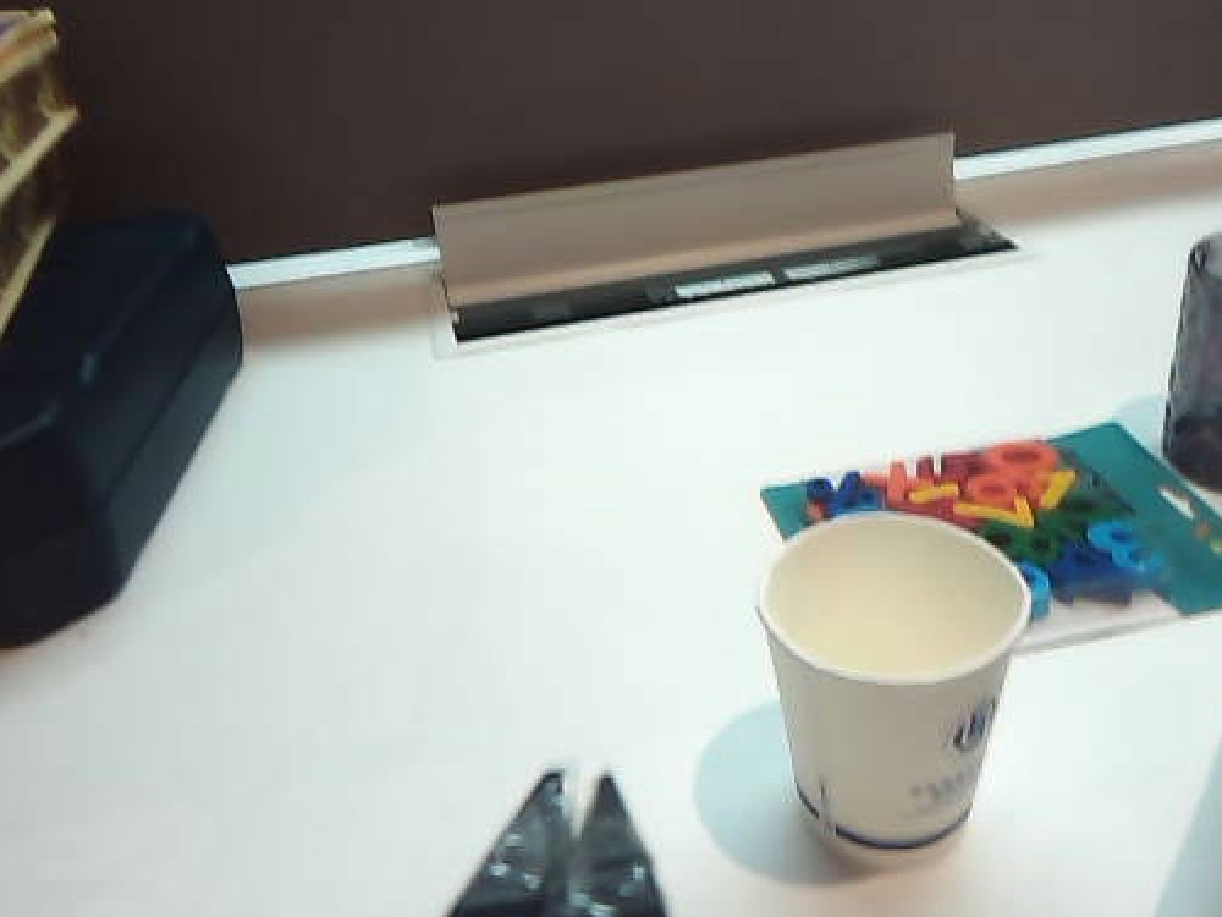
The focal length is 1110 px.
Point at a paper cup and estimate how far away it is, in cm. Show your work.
Pixel: (893, 615)
Edges: (823, 838), (920, 517)
Span in pixels = √((920 − 823)² + (838 − 517)²) = 335 px
Physical span ≈ 9.9 cm
Depth = focal length × physical span ÷ span in pixels = 1110 × 9.9 ÷ 335 = 32.8 cm
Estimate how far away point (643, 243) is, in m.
0.759
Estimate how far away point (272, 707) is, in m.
0.407
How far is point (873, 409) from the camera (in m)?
0.566
